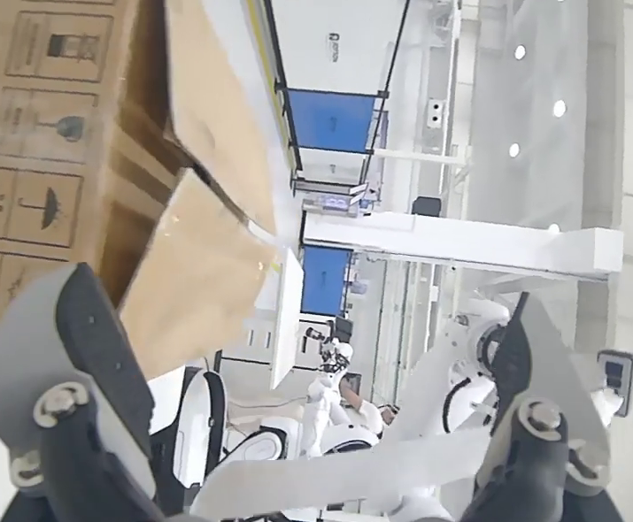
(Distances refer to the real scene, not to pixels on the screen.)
1. I'm wondering how far point (486, 144) is from point (284, 119). A rough figure will do.
approx. 11 feet
2. I'm wondering how far point (450, 34) is from point (83, 112). A rough figure will do.
approx. 24 feet
3. I'm wondering how far point (565, 266) is from point (549, 271). A rough figure will do.
approx. 1 foot
4. How far into the scene is point (549, 271), counting from the camera? A rough figure will do.
approx. 18 feet
5. Is point (450, 34) nearer to the camera than point (284, 119), or the other way round?
point (284, 119)
6. camera to point (565, 266) distance pls
A rough figure will do.
approx. 17 feet
7. From where the camera stands, is point (500, 463) or point (486, 144) closer?
point (500, 463)
8. Is point (83, 112) less than 1 foot out from the lens?
yes
